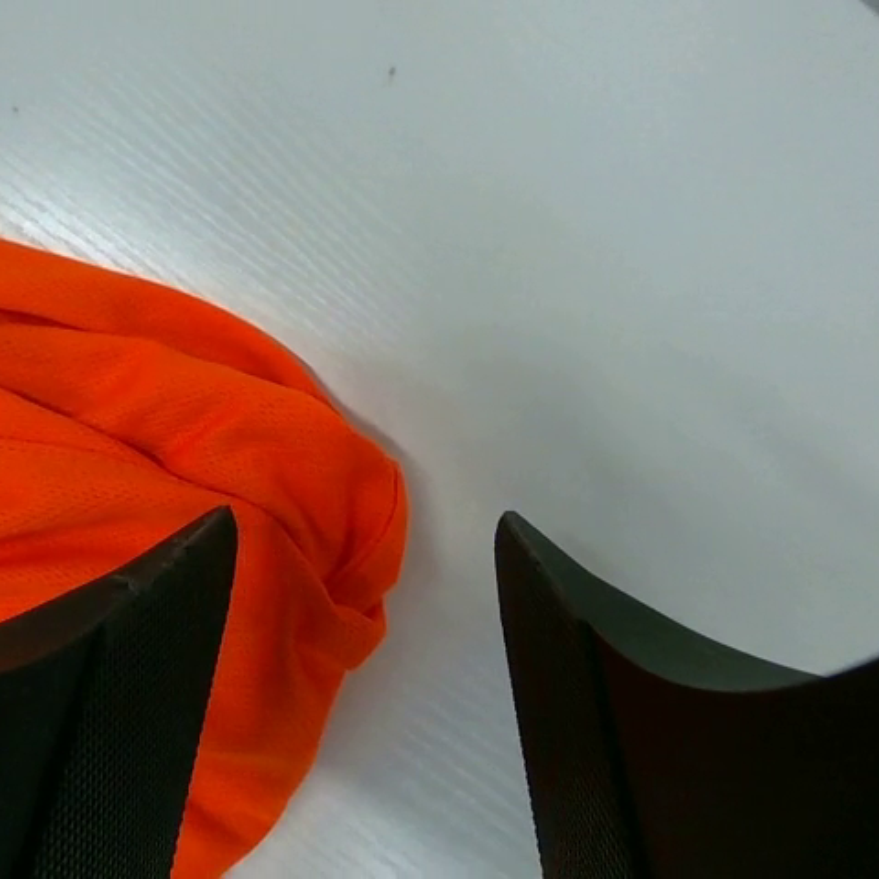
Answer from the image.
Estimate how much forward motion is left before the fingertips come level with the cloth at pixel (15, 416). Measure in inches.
Close to 1.4 inches.
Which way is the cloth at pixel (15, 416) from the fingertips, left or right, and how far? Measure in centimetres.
Roughly 8.9 centimetres to the left.
